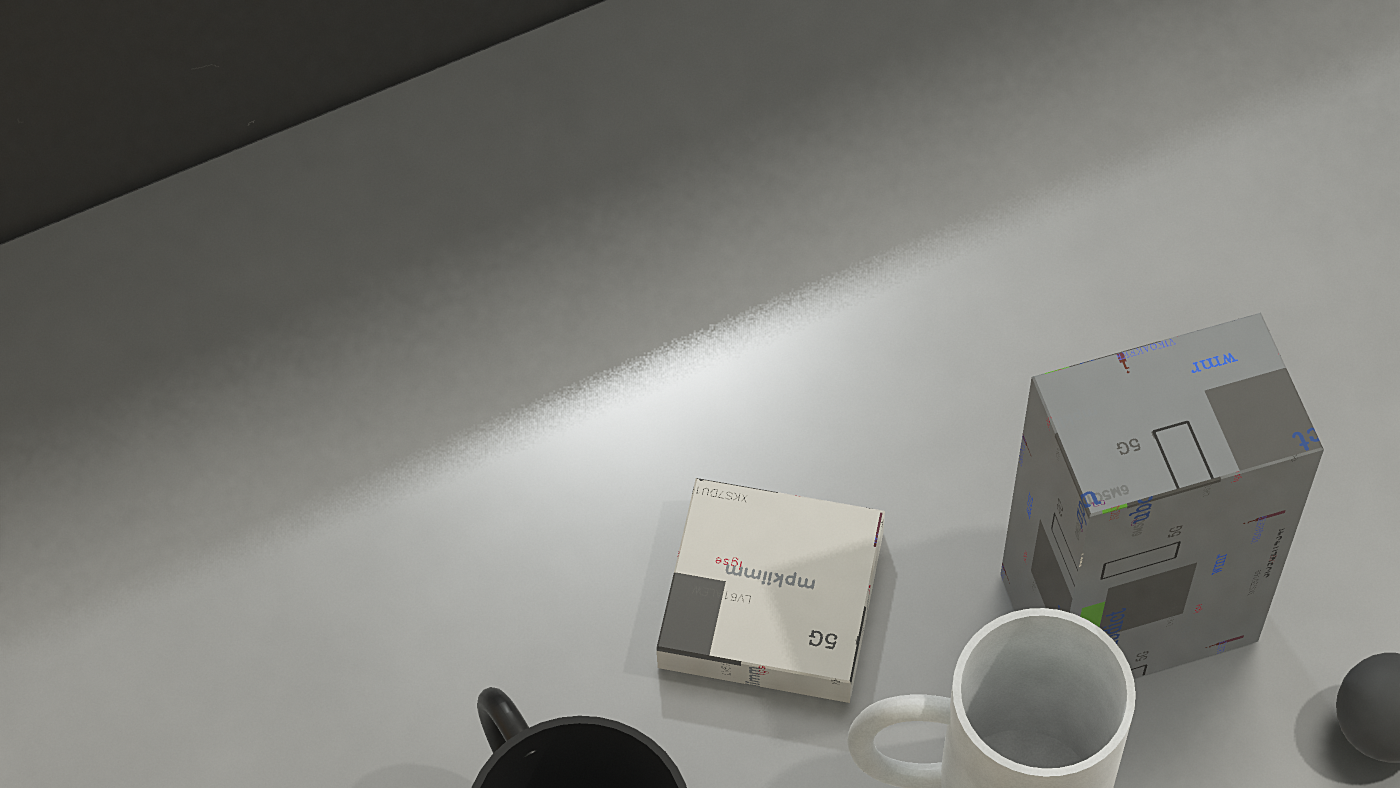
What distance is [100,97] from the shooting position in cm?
130.2

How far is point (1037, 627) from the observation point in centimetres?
113.8

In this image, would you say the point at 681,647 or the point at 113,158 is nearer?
the point at 681,647

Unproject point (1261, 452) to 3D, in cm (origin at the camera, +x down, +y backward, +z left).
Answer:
(2.1, -109.8, -20.0)

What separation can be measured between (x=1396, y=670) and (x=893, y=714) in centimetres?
20.8

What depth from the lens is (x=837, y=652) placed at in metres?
1.223

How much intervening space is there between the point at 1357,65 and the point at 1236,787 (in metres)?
0.354

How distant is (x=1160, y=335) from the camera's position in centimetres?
131.5

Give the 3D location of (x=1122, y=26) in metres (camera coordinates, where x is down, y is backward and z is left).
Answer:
(-0.166, -1.392, -0.191)

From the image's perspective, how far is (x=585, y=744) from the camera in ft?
3.754

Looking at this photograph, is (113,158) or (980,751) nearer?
(980,751)

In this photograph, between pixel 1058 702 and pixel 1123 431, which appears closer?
pixel 1123 431

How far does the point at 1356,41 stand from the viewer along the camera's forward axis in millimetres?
1386

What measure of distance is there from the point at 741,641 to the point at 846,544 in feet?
0.198

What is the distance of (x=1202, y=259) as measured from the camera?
1332 millimetres

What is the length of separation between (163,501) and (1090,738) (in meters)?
0.395

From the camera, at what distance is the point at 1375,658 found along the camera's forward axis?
1203 millimetres
